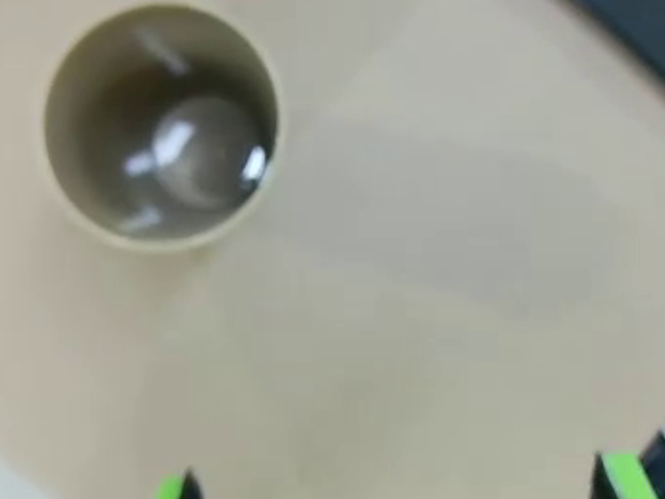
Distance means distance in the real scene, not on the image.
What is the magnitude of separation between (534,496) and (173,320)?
0.808 ft

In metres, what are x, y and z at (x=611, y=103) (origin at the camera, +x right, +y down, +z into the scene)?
(0.169, -0.088, 0.399)

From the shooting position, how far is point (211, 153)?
15.26 inches

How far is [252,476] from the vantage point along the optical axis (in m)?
0.40

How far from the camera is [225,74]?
331mm

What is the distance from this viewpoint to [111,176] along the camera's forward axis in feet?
1.02

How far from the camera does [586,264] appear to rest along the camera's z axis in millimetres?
405

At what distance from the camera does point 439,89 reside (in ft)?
1.29

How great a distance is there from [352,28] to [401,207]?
0.347ft

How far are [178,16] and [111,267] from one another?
0.634 feet

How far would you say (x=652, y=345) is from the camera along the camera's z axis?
41.2 centimetres

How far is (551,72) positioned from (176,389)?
0.29 meters

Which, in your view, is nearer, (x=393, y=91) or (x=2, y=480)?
(x=393, y=91)

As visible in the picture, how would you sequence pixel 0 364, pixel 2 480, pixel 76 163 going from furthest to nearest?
pixel 2 480
pixel 0 364
pixel 76 163

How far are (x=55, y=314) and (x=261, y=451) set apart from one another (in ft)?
0.47

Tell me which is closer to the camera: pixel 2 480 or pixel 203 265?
pixel 203 265

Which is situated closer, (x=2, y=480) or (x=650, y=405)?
(x=650, y=405)

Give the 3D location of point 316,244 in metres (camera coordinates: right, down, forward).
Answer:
(-0.009, -0.003, 0.395)

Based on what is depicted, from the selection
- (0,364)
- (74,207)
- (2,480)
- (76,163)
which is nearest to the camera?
(74,207)

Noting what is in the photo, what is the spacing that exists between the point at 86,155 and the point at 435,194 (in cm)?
20.2

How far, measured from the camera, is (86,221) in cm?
22.8

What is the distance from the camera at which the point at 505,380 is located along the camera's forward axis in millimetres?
407

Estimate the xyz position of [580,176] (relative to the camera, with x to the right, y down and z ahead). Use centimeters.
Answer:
(14.7, -4.3, 40.1)
